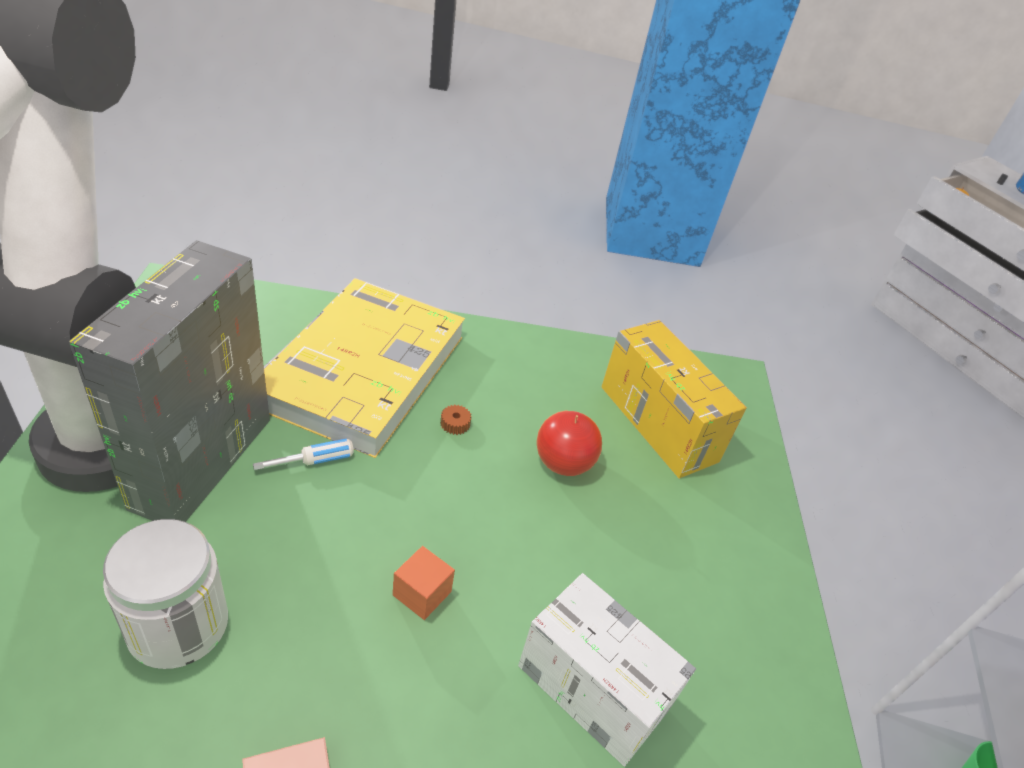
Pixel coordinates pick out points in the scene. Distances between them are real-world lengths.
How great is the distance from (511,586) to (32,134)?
55.8 cm

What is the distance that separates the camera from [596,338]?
1.05 meters

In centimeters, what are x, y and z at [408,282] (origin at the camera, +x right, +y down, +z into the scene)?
(-29.2, -28.6, 216.0)

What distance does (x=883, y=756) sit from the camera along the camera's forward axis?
1.35m

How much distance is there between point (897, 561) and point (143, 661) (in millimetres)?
1566

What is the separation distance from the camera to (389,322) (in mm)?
964

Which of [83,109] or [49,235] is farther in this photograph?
[49,235]

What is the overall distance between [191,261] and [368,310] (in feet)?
0.98

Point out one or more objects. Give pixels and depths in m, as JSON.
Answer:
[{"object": "cube", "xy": [423, 582], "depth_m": 0.699}, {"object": "gear", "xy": [455, 419], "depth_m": 0.886}]

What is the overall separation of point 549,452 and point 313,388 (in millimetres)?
275

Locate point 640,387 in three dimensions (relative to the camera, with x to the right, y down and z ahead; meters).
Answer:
(0.152, 0.004, 0.907)

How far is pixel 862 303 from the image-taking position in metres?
2.41

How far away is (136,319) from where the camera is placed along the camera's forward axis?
631 mm

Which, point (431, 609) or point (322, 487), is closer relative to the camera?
point (431, 609)

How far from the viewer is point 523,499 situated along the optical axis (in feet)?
2.74

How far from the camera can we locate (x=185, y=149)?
2.50 metres

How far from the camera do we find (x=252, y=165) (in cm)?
249.0
